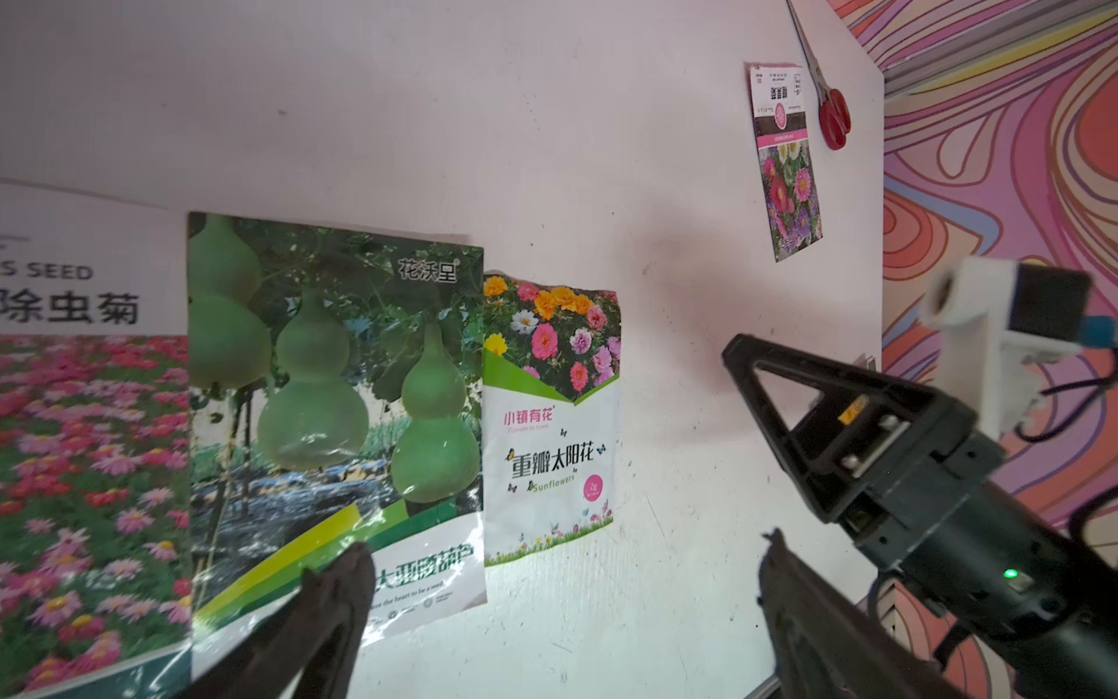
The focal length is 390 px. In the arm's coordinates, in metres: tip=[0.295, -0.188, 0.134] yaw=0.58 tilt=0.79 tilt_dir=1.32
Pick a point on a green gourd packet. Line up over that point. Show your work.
Green gourd packet: pixel (333, 392)
Spot straight below the gripper: (416, 462)
Error right in the image ≈ -0.036 m
Error up in the image ≈ 0.033 m
Image right, in the arm's axes = (cos(yaw), sin(yaw)) = (cos(0.58), sin(0.58)) = (0.836, 0.548)
Image up, in the arm's axes = (-sin(yaw), cos(yaw)) = (-0.548, 0.836)
Move = error right × image right + error up × image up = -0.036 × (0.836, 0.548) + 0.033 × (-0.548, 0.836) = (-0.048, 0.008) m
Target = tip + move = (0.295, -0.188) + (-0.048, 0.008) = (0.247, -0.180) m
Length of the move = √((-0.048)² + 0.008²) = 0.049 m
Lined up before the move (within 0.02 m)? 0.049 ≥ 0.02, so no
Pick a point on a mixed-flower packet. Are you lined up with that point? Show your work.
Mixed-flower packet: pixel (550, 423)
Spot straight below the gripper: (416, 462)
Error right in the image ≈ 0.077 m
Error up in the image ≈ 0.010 m
Image right, in the arm's axes = (cos(yaw), sin(yaw)) = (cos(0.58), sin(0.58)) = (0.836, 0.548)
Image up, in the arm's axes = (-sin(yaw), cos(yaw)) = (-0.548, 0.836)
Move = error right × image right + error up × image up = 0.077 × (0.836, 0.548) + 0.010 × (-0.548, 0.836) = (0.059, 0.051) m
Target = tip + move = (0.295, -0.188) + (0.059, 0.051) = (0.354, -0.137) m
Length of the move = √(0.059² + 0.051²) = 0.078 m
Lined up (within 0.02 m)? 0.078 ≥ 0.02, so no
